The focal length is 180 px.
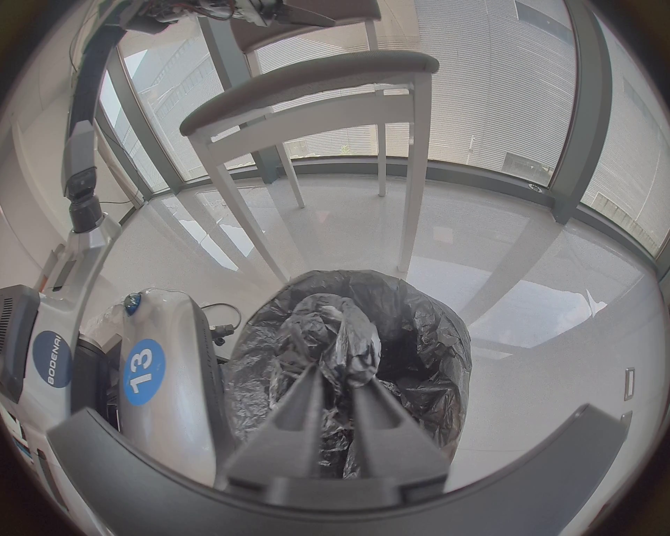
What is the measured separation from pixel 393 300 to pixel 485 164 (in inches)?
34.50

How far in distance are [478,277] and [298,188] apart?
67.3cm

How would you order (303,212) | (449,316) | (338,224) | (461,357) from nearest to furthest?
(461,357)
(449,316)
(338,224)
(303,212)

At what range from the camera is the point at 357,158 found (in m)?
0.80

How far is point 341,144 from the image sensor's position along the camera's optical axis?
0.80m

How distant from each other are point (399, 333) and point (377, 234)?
17.00 inches

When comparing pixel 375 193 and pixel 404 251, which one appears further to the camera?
pixel 375 193

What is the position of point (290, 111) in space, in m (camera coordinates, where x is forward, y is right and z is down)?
(0.188, -0.056, -0.206)

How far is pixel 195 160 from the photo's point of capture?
1.20 m

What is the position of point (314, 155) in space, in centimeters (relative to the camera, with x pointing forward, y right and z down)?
(90.2, -10.8, -62.5)

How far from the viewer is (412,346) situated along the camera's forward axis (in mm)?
157

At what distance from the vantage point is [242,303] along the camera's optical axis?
495mm

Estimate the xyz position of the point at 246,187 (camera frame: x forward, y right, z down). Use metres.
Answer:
(1.036, -0.564, -0.520)

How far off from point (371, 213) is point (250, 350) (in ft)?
1.90

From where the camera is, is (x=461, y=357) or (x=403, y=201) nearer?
(x=461, y=357)

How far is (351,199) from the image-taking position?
70.3 centimetres

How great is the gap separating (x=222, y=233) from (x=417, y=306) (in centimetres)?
86.4

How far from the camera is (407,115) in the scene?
193 mm

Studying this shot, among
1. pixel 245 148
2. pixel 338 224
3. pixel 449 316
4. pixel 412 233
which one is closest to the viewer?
pixel 449 316

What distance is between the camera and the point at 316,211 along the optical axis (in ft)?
2.28

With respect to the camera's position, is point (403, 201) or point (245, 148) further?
point (403, 201)

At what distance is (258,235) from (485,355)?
1.817ft

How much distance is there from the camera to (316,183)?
33.13 inches
